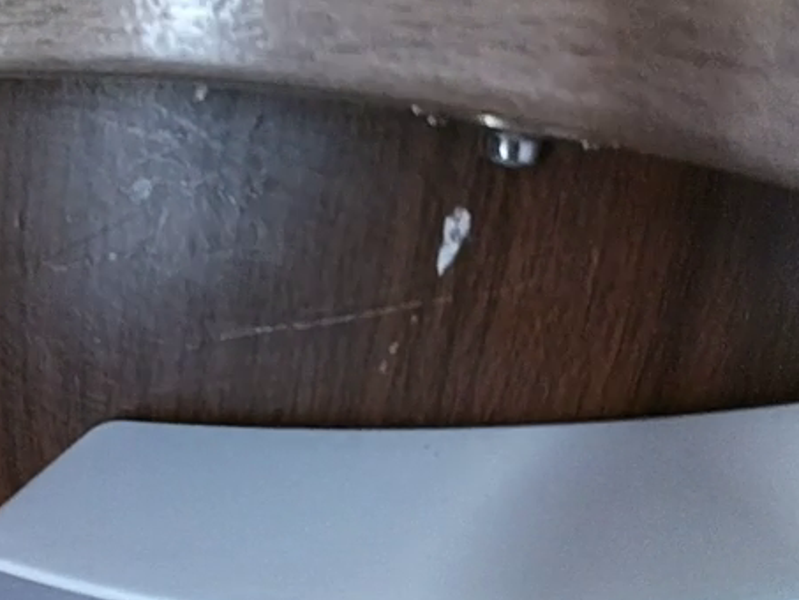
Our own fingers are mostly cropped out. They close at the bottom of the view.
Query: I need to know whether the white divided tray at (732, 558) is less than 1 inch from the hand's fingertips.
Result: no
